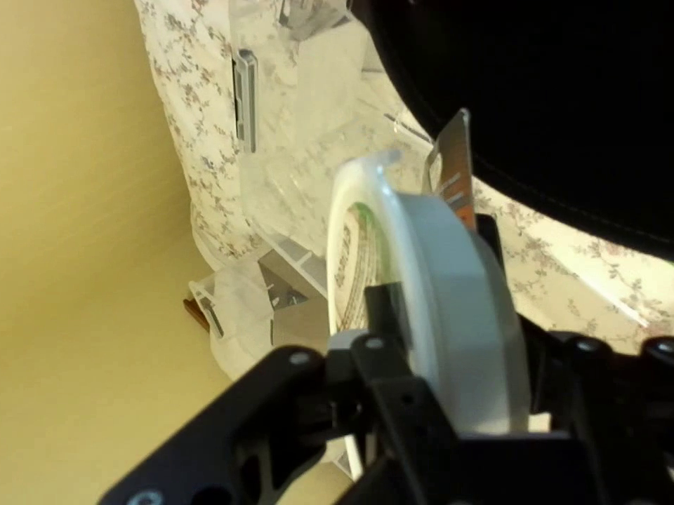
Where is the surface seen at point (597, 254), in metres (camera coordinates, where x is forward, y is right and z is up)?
(0.610, 0.308, -0.003)

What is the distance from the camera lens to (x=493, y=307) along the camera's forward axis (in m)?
0.132

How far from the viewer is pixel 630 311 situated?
24.39 inches

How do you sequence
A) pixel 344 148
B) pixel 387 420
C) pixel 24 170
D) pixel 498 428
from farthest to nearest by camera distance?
pixel 24 170, pixel 344 148, pixel 498 428, pixel 387 420

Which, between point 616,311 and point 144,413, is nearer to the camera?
point 616,311

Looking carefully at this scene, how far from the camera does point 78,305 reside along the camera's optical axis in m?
1.604

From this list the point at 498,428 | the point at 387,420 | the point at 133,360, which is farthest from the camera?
the point at 133,360

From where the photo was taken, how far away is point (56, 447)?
1.409 m

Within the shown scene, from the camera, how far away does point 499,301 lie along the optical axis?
13.4 centimetres

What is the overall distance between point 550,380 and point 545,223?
57.7 centimetres

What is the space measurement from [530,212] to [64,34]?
98.6cm

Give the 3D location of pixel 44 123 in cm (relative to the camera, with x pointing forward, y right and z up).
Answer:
(115.5, -65.2, 28.8)

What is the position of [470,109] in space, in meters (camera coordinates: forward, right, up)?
(0.275, 0.071, 0.076)

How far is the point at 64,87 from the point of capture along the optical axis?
1134mm

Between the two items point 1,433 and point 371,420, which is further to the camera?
point 1,433

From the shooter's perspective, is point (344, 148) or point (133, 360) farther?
point (133, 360)

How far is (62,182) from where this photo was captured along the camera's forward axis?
1283 millimetres

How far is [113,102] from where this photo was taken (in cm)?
124.1

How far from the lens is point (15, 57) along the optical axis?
1.024m

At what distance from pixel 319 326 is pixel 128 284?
0.926 m

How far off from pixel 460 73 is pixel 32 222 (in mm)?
1310

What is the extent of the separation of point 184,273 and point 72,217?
16.66 inches

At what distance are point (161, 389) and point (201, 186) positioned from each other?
0.650 meters
